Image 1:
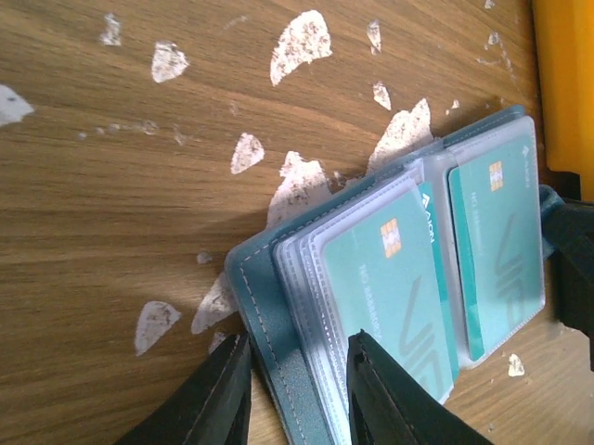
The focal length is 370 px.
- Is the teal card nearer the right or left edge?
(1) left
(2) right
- (2)
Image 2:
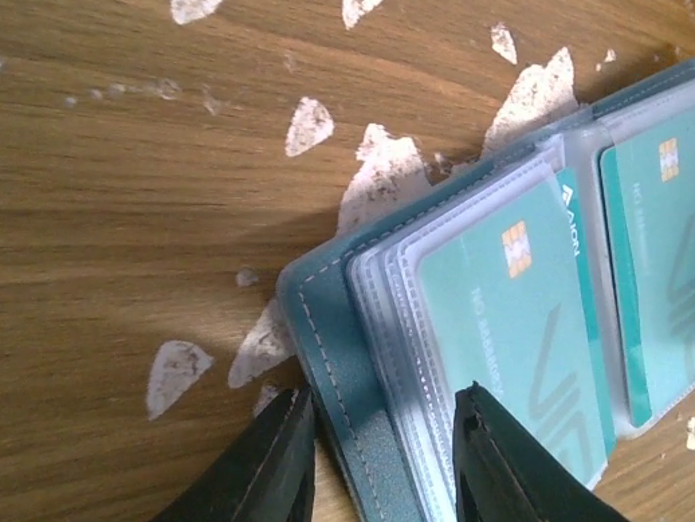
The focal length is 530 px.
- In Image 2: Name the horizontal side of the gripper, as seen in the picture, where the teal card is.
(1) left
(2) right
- (2)
